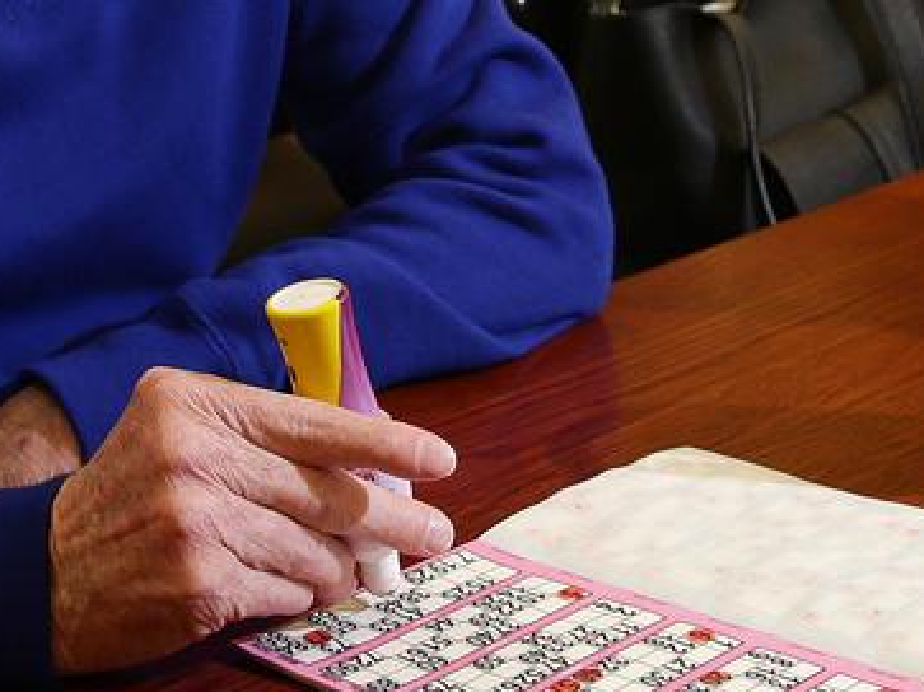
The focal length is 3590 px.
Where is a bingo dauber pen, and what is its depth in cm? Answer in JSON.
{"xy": [334, 382], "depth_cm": 124.1}
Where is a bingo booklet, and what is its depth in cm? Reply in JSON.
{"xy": [591, 685], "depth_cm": 118.9}
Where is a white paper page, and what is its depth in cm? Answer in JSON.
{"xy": [805, 558], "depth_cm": 127.1}
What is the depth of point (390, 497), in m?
1.233
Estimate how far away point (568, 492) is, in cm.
134.4
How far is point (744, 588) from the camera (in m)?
1.251
